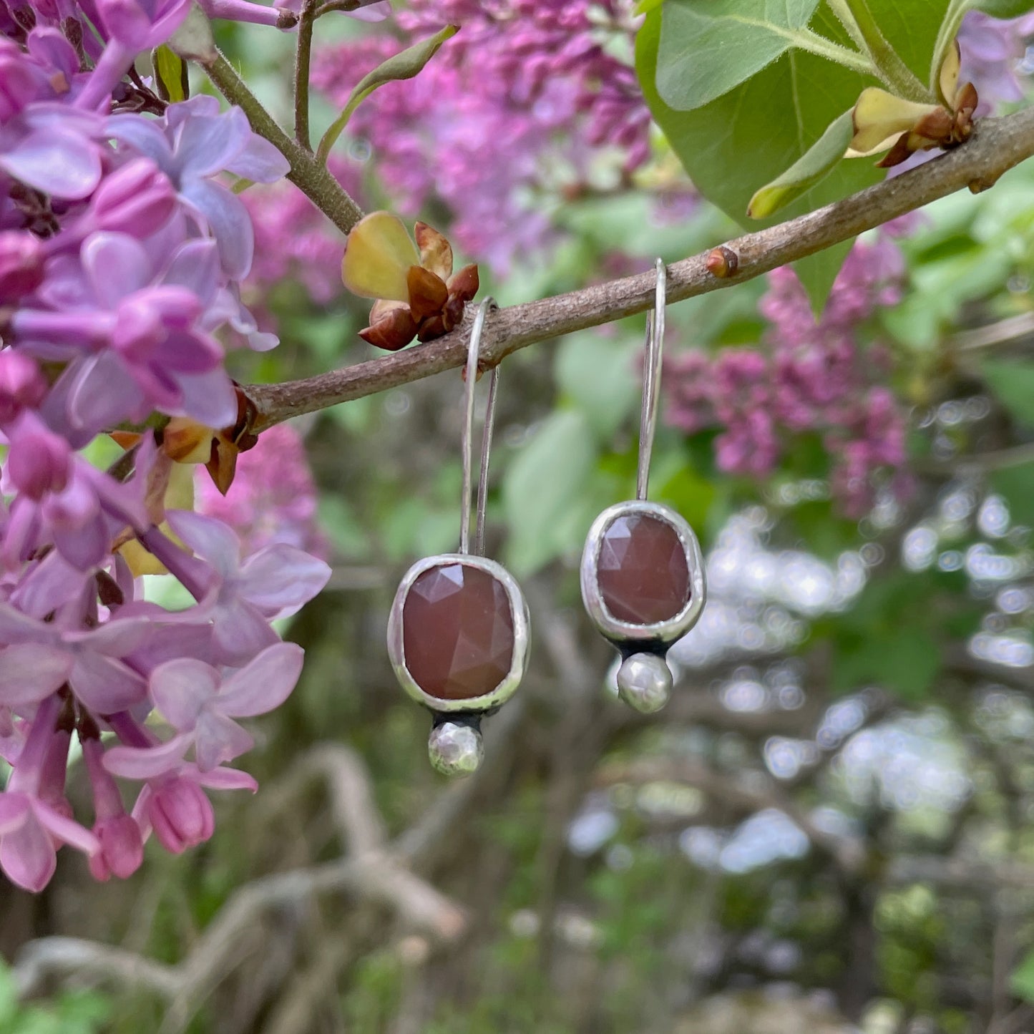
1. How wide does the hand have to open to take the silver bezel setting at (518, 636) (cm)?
1.0 cm
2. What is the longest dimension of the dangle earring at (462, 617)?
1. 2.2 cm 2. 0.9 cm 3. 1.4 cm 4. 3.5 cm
4
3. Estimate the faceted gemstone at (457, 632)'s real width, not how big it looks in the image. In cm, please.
0.8 cm
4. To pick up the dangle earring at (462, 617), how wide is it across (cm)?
1.0 cm
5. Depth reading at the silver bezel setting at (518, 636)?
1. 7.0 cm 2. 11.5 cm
2
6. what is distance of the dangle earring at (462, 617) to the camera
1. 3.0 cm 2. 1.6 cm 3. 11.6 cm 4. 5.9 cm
3
